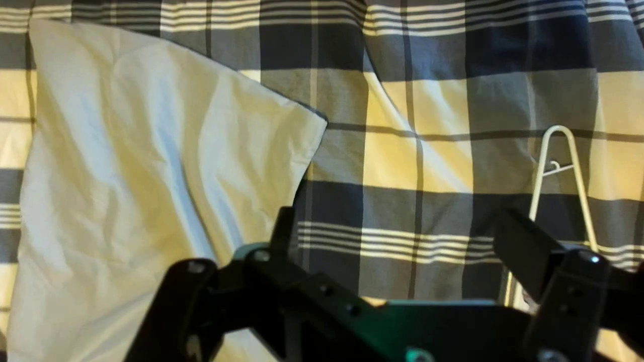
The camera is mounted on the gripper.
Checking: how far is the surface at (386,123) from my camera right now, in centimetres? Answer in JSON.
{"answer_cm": 50.5}
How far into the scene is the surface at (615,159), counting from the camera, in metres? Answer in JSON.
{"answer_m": 0.451}
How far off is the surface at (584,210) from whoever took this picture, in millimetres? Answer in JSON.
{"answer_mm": 467}
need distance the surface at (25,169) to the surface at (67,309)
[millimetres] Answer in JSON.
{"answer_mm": 238}
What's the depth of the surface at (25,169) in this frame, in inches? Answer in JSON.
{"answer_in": 23.4}
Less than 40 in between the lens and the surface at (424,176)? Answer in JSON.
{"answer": true}
